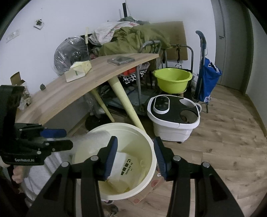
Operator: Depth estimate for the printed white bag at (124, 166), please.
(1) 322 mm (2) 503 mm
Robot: (1)
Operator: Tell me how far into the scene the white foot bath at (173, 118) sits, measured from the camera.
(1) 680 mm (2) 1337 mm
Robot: (1)
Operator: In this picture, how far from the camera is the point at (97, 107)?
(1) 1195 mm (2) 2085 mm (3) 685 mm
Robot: (1)
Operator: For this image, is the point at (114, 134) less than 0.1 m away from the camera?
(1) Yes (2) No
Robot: (2)
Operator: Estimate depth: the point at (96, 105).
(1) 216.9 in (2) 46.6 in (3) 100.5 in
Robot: (2)
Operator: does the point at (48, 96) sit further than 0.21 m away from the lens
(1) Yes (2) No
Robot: (1)
